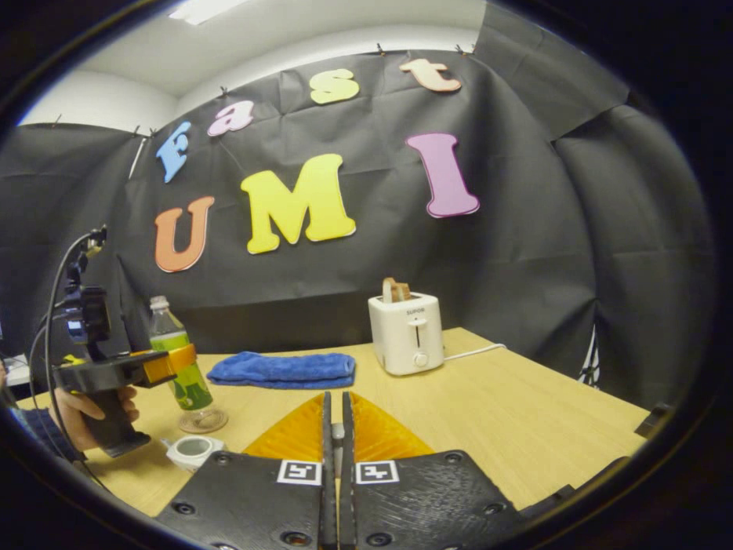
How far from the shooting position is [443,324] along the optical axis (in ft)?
2.28

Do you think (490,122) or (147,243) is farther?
(147,243)

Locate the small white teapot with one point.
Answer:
(193, 449)

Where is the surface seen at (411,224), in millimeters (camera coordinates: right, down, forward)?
(124, -158, 671)

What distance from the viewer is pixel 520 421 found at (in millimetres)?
219

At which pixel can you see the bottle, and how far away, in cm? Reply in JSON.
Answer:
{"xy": [172, 346], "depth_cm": 25.5}

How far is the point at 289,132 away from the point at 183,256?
2.162ft

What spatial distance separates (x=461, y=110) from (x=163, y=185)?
1282 mm

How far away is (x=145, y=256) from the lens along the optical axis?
2.480ft

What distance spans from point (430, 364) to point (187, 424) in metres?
0.47

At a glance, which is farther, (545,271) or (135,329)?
(135,329)

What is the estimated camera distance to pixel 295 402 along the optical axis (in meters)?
0.38

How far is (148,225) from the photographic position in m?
0.78

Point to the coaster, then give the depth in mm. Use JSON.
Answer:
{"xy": [205, 420], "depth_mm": 286}

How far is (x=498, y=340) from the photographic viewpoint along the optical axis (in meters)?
0.64

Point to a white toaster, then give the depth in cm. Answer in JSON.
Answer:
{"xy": [406, 333], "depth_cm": 44.5}

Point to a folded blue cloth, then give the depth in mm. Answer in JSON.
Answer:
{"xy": [283, 369], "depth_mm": 485}

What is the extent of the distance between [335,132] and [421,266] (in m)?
0.59

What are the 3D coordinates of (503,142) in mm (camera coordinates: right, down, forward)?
(447, -472, 605)

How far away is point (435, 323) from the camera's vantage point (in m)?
0.45

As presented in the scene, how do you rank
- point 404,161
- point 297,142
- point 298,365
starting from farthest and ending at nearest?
point 297,142, point 404,161, point 298,365

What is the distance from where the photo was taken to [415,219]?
2.193ft

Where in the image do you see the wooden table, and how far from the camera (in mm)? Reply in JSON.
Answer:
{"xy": [502, 417], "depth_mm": 243}
